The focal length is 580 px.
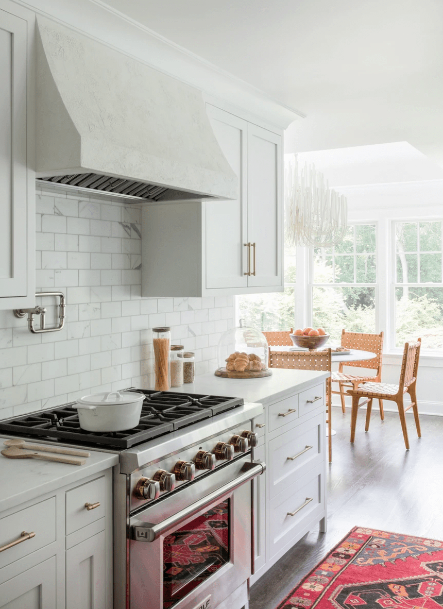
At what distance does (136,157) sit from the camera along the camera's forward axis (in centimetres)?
208

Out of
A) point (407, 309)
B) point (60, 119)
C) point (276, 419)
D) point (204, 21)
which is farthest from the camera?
point (407, 309)

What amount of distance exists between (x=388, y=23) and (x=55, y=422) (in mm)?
2052

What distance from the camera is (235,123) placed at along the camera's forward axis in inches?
123

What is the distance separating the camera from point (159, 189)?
8.91 ft

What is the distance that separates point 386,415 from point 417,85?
447 cm

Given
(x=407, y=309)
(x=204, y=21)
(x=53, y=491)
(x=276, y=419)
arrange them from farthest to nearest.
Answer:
(x=407, y=309)
(x=276, y=419)
(x=204, y=21)
(x=53, y=491)

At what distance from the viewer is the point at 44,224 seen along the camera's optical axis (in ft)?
7.84

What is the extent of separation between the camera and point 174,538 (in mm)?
2023

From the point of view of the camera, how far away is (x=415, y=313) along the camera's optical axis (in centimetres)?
691

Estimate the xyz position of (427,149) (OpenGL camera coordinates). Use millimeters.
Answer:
(1679, 1260, -4711)

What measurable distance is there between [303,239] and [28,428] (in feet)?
12.6

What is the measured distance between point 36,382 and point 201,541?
90 centimetres

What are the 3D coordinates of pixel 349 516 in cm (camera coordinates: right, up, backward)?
(83, -137, -375)

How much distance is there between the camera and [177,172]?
2283 millimetres

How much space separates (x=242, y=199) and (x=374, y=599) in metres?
2.13

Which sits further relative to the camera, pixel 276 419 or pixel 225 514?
pixel 276 419

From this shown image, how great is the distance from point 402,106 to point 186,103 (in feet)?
5.21

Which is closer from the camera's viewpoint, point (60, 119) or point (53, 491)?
point (53, 491)

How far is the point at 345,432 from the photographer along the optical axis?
594 cm

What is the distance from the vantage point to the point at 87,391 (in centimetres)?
261

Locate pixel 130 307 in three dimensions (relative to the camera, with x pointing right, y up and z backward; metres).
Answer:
(-0.46, -0.01, -2.91)

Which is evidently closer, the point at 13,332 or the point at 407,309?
the point at 13,332
